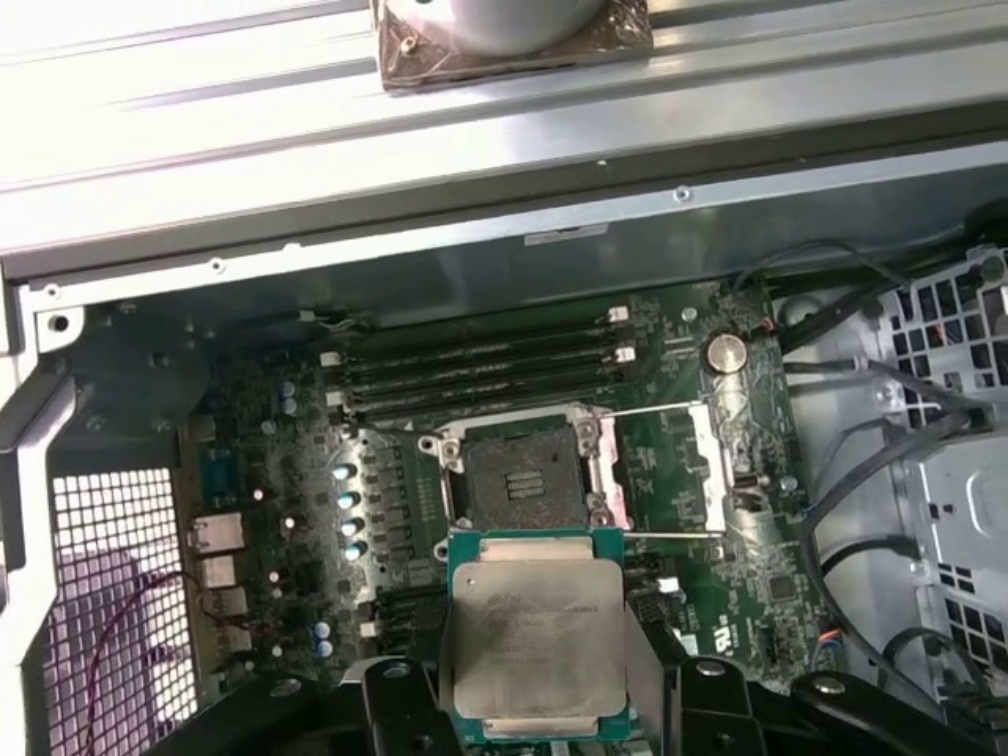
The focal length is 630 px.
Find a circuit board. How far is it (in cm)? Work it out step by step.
Position in the image: (632, 413)
Edge pixels: (242, 536), (800, 480)
Apparent size = sqrt((800 - 242)^2 + (536 - 480)^2) = 561 px
Physical size ≈ 28.2 cm
Depth = focal length * physical size / apparent size = 630 * 28.2 / 561 = 31.7 cm
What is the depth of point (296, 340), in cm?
32.2
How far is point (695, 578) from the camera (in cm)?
31.8
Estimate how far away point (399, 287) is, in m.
0.27
